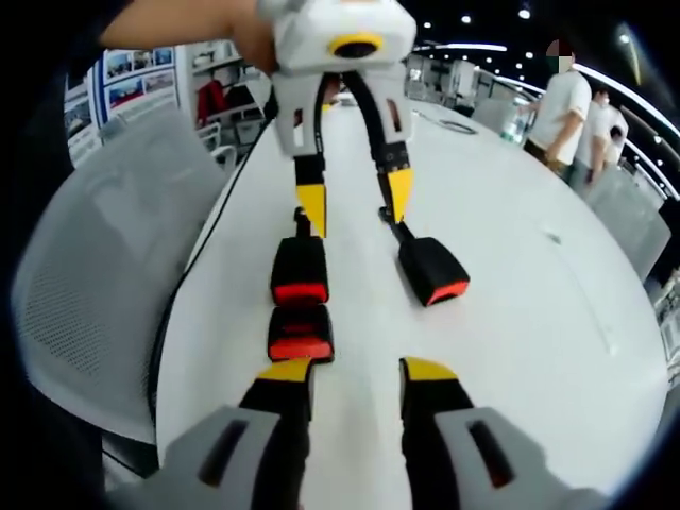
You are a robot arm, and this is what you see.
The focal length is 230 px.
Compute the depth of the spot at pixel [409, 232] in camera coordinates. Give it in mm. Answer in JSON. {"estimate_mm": 264}
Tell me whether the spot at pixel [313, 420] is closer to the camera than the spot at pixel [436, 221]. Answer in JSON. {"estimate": true}
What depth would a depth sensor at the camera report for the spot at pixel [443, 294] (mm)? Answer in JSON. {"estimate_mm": 194}
